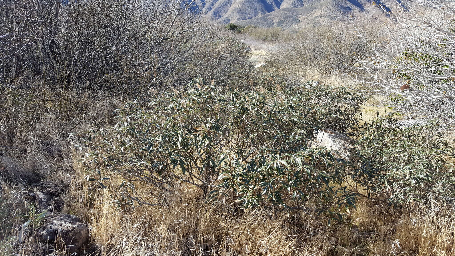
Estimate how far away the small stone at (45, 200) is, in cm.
247.7
